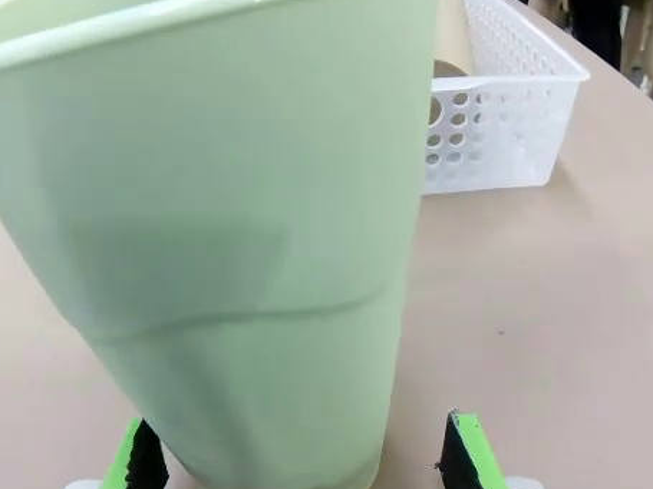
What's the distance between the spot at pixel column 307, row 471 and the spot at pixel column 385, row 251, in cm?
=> 6.6 centimeters
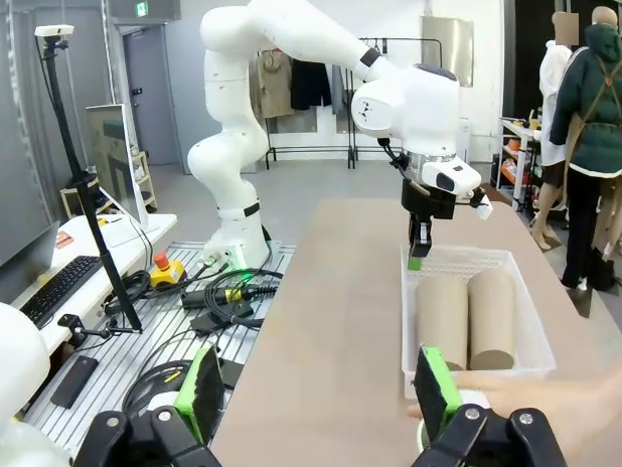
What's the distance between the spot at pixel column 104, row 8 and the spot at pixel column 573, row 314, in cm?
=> 408.5 centimeters
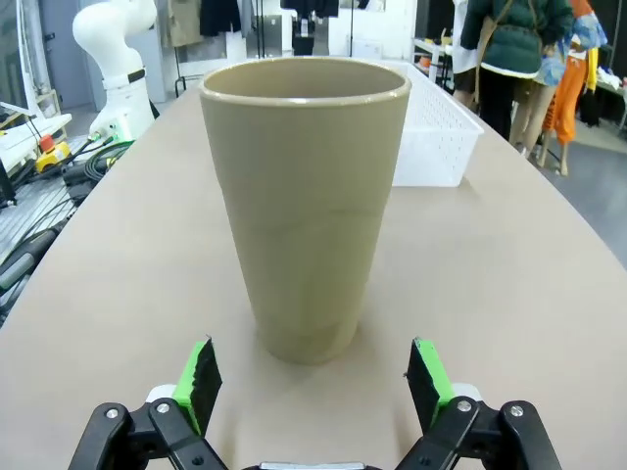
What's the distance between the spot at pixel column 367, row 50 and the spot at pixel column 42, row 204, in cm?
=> 391.9 centimeters
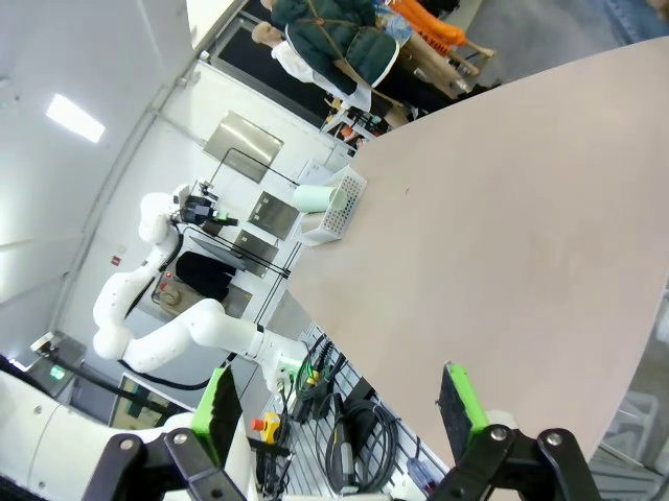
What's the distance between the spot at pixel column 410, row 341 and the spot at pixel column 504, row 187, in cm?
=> 26.5 centimeters
